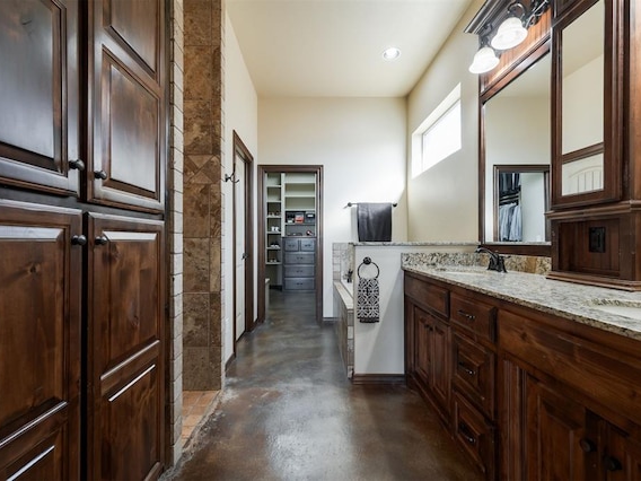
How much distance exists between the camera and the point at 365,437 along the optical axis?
179 centimetres

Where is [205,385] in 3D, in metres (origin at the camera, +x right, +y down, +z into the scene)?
(-0.87, 1.09, 2.29)

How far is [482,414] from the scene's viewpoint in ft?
4.61

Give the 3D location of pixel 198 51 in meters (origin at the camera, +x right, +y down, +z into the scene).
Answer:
(-0.93, -1.43, 2.29)

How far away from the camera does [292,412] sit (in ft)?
6.63

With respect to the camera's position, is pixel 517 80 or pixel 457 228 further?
pixel 457 228

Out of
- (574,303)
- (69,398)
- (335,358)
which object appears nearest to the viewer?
(69,398)

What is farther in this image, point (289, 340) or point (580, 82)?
point (289, 340)

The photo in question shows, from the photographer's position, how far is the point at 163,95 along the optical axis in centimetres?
136

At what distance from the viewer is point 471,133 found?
103 inches

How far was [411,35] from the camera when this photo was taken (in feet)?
9.70

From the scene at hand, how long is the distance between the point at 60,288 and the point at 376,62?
3571 millimetres

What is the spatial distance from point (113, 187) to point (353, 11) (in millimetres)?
2583

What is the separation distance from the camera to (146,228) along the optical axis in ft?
3.99

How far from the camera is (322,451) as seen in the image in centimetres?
166

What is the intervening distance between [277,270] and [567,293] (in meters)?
6.38

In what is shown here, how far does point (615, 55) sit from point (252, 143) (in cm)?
331

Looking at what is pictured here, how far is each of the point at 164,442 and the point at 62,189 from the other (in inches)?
49.1

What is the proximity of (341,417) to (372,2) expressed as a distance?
3.14m

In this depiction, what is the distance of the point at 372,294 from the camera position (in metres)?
2.43

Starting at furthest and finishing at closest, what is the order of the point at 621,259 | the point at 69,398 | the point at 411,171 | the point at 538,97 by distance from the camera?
the point at 411,171
the point at 538,97
the point at 621,259
the point at 69,398

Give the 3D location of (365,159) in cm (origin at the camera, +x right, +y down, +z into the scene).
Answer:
(61, -111, 424)

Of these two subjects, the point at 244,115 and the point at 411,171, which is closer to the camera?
the point at 244,115
